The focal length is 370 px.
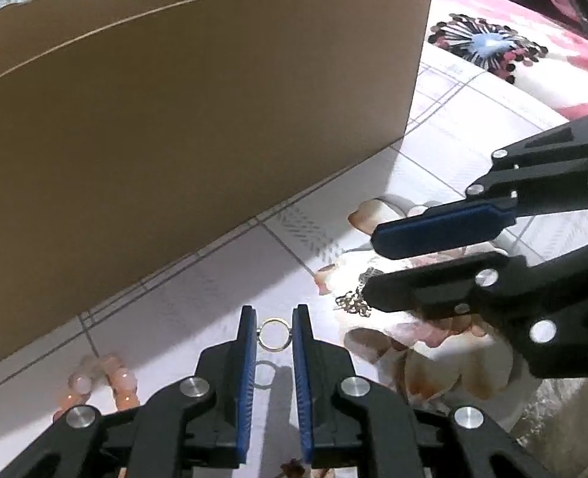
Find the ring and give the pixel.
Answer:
(274, 335)

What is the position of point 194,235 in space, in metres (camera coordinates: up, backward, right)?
(0.001, -0.164, -0.045)

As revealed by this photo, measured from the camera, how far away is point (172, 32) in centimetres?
9.1

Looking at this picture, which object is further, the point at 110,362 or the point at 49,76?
the point at 110,362

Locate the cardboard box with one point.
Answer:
[128, 133]

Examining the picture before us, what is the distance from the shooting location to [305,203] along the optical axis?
0.192 m

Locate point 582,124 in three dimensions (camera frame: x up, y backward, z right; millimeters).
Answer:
(50, -124, 133)

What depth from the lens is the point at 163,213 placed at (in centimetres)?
14.2

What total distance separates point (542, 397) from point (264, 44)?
18.1cm

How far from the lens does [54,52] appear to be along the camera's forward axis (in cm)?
7.2

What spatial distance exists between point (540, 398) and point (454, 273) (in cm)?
8.0

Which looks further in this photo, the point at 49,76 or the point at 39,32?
the point at 39,32

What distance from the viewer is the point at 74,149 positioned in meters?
0.097

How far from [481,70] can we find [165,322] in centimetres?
31.1

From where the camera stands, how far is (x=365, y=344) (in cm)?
14.4

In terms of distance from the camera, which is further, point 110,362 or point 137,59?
point 110,362

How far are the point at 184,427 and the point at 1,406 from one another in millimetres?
125

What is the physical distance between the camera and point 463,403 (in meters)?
0.126

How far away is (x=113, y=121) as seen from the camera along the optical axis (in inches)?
3.93
